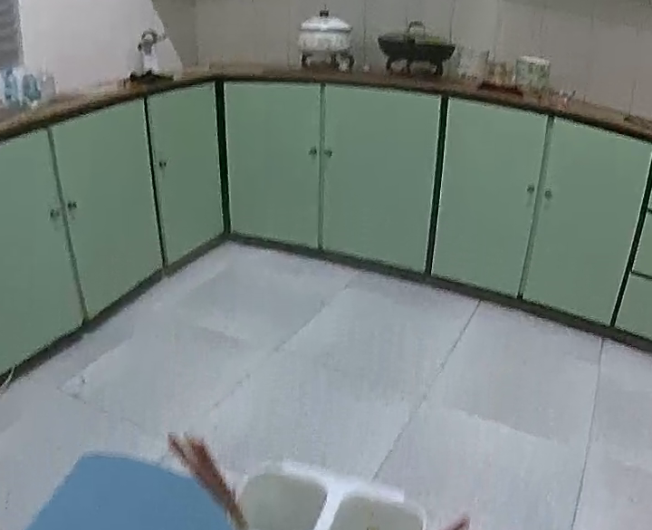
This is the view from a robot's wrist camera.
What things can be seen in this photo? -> Green cabinets, countertop, white lidded pot, dark pan, cups, tiled floor, blue object, white two-compartment holder
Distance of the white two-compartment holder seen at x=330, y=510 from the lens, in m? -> 0.39m
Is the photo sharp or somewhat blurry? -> It is somewhat blurry, with soft detail throughout.
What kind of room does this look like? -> A kitchen
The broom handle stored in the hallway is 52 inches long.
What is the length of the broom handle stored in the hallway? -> The broom handle is 52 inches long.
